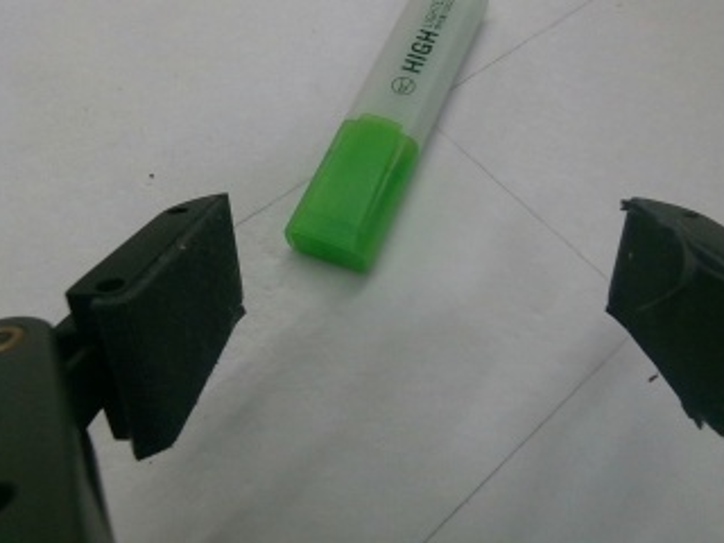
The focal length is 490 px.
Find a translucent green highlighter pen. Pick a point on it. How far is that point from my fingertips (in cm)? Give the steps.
Where the fingertips would meet: pixel (415, 250), depth ≈ 10.8 cm
Translucent green highlighter pen: pixel (338, 225), depth ≈ 12.6 cm
Forward = object depth - fingertip depth = 12.6 - 10.8 = 1.8 cm
Right of the fingertips ≈ -1.9 cm
Down from the fingertips ≈ -0.7 cm
Distance = sqrt(forward^2 + right^2 + down^2) = sqrt(1.8^2 + (-1.9)^2 + (-0.7)^2) = 2.7 cm
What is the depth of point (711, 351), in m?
0.075
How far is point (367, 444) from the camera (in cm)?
11.3
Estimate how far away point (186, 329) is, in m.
0.081
